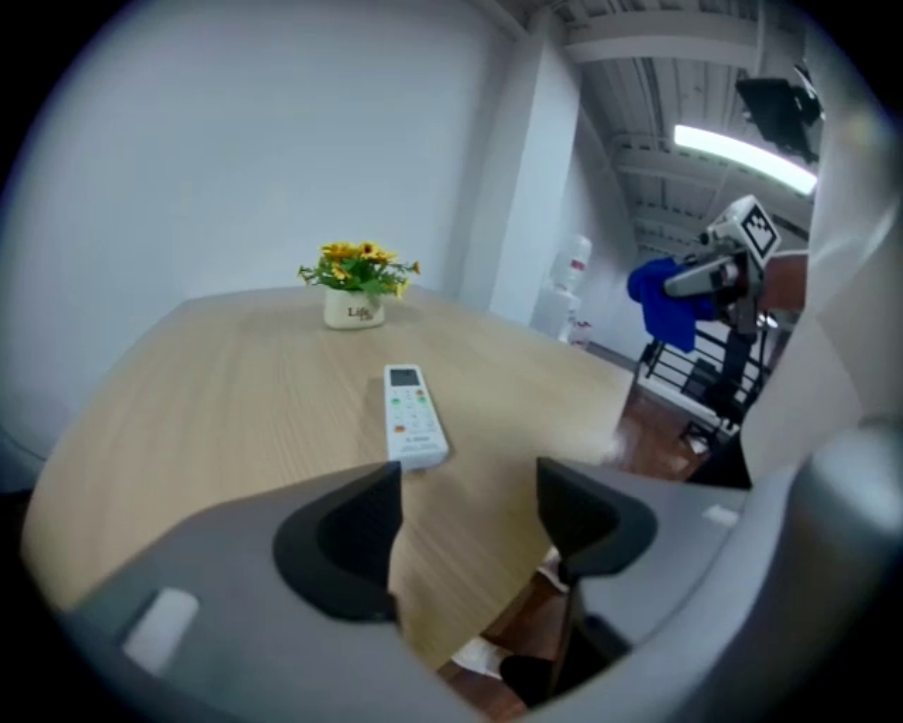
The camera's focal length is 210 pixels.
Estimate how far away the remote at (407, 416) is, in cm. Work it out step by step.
True size ≈ 4.4 cm
Edges: (386, 418), (438, 415)
Size in pixels = √((438 − 386)² + (418 − 415)²) = 52 px
Distance = focal length × true size / size in pixels = 210 × 4.4 / 52 = 17.8 cm
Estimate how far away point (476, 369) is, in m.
0.32
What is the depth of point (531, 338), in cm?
52.1
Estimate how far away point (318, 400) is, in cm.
19.4
